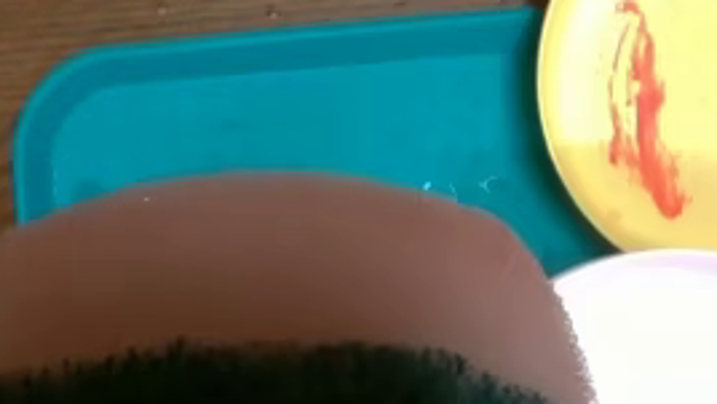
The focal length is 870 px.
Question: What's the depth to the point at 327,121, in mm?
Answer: 407

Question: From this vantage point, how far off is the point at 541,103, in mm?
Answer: 387

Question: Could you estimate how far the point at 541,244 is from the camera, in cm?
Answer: 41.0

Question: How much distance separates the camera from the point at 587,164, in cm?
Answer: 40.1

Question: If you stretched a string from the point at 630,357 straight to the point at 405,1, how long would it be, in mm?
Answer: 189

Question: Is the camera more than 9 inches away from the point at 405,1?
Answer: Yes

